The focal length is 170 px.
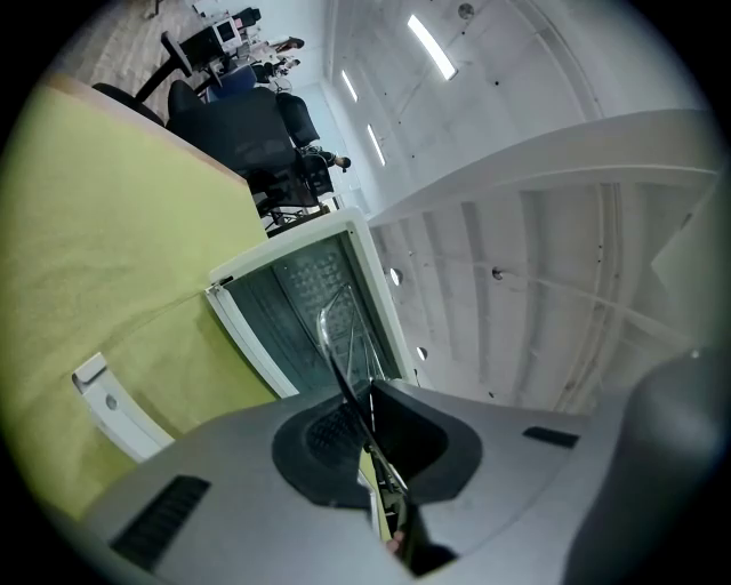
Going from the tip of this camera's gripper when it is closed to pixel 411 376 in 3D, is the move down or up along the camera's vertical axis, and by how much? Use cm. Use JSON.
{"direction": "down", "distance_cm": 12.3}

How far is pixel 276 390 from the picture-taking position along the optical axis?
27.7 centimetres

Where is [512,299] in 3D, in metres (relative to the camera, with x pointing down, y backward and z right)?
(0.080, -2.773, 2.801)

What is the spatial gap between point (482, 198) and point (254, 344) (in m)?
3.74

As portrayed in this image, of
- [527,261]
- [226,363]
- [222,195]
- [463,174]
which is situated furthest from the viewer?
[527,261]

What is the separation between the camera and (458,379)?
17.200 ft

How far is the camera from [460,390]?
513.3 cm

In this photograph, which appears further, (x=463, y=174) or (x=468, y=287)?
(x=468, y=287)

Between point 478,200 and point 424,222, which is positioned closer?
point 478,200

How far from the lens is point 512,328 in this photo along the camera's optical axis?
2965mm

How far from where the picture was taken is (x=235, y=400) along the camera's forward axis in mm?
199

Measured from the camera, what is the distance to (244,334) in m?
0.25

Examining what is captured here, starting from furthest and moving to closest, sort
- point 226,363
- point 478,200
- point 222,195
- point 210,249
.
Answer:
point 478,200 → point 222,195 → point 210,249 → point 226,363

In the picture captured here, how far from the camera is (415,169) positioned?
372.0 cm

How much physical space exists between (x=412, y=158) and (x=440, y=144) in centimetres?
101.5

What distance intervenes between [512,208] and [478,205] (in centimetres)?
73.2

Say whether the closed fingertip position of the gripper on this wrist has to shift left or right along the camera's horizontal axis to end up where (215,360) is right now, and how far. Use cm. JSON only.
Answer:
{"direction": "left", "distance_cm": 23.3}

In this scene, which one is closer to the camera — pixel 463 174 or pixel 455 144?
pixel 463 174

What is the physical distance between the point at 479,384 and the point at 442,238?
460.3 cm

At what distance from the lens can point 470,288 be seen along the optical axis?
3.86 metres

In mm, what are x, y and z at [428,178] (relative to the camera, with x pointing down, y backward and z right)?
(-2769, -3498, 1447)

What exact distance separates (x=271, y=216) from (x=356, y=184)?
4107 millimetres

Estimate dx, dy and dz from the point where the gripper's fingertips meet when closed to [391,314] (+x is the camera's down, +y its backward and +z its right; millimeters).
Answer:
(-21, -181, 32)

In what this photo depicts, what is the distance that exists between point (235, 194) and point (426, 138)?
4353 millimetres

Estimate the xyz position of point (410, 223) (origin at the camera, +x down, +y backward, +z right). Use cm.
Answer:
(-220.0, -492.8, 130.5)

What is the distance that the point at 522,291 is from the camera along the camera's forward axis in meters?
2.49

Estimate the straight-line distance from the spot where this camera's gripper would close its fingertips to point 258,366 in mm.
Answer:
255
